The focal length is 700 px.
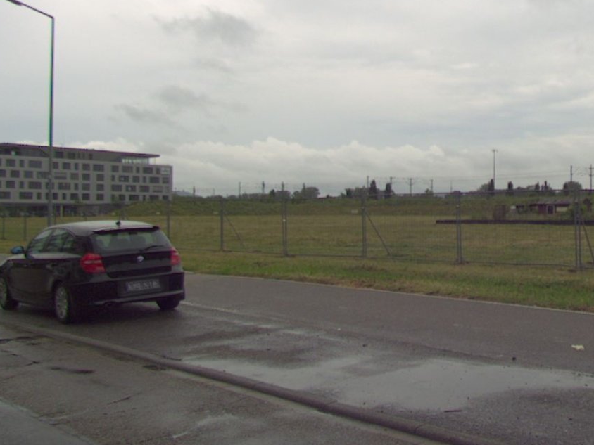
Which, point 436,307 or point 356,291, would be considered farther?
point 356,291

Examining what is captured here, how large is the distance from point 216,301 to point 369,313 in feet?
10.7

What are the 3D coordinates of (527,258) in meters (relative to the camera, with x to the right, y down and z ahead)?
(6.88, 1.07, 20.21)

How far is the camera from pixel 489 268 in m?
17.5

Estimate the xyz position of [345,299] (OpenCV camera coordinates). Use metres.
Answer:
(0.87, 1.30, 12.33)

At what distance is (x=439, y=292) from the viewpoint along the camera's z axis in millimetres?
12171

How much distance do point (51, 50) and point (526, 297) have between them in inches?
832

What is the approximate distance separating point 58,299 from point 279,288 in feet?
14.5

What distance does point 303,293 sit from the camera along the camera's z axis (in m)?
13.5

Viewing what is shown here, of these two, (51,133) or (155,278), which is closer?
(155,278)

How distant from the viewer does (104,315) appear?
11.8m

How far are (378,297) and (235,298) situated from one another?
2.66 m

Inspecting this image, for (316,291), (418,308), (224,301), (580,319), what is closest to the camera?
(580,319)

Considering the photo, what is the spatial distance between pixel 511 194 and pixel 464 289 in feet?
16.2

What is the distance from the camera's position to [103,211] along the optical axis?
108 feet

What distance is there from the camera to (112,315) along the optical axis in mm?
11718

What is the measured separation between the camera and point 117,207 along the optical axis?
103 feet

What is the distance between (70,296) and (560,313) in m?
7.01

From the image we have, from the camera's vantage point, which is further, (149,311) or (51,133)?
(51,133)

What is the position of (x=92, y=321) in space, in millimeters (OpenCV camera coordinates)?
(-2927, 1422, 11273)

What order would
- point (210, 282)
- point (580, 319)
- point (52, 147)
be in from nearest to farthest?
point (580, 319) < point (210, 282) < point (52, 147)

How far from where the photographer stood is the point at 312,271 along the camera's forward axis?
57.4 ft

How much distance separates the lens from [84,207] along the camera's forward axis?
112 feet
